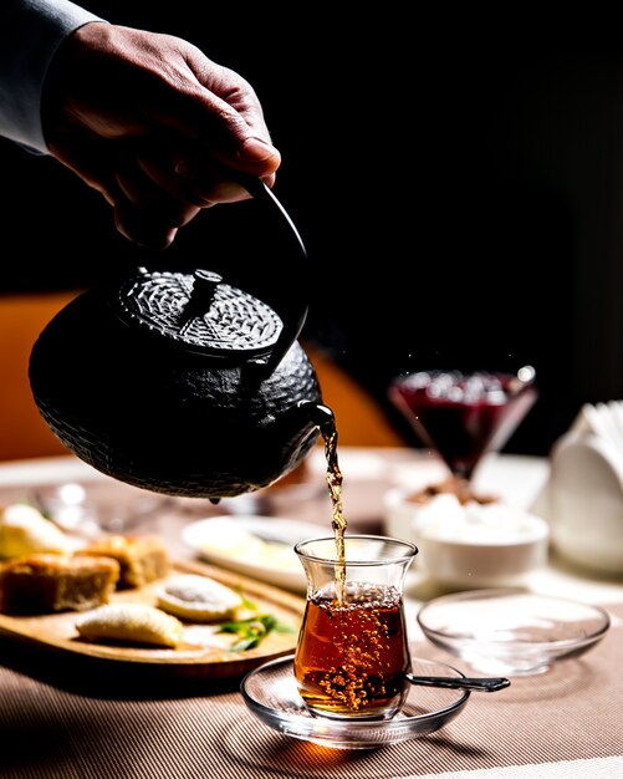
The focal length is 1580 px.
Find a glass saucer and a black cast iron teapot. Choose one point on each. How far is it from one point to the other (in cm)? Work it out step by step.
Glass saucer: at (350, 734), depth ≈ 74.9 cm
Black cast iron teapot: at (179, 383), depth ≈ 75.4 cm
Gap across the image ≈ 18.5 cm
Depth gap = 75.4 - 74.9 = 0.5 cm
Distance = √(gap across the image² + depth gap²) = √(18.5² + 0.5²) = 18.5 cm
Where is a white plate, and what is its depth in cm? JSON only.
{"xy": [254, 546], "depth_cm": 108.4}
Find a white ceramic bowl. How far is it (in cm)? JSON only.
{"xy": [468, 539], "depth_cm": 100.7}
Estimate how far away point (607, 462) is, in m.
1.05
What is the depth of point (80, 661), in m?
0.85
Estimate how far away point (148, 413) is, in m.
0.75
